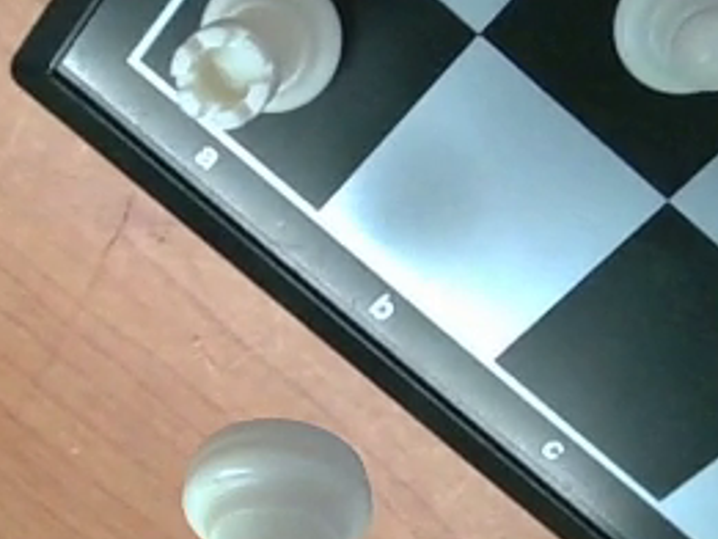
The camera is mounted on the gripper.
[request] Give the depth of point (254,125) relative to the camera.
[reply] 14.0 cm.
[request] How far is point (290,413) from point (482,457)?
[reply] 3.5 cm.
[request] Depth of point (303,394) from the viewer?
[reply] 17.4 cm.
[request] Would you say point (290,413) is behind point (320,512), depth-wise, from the camera's view? (Y/N)
[reply] Y.
[request] Is point (482,457) further back in the scene than point (61,512)? (Y/N)
[reply] N.
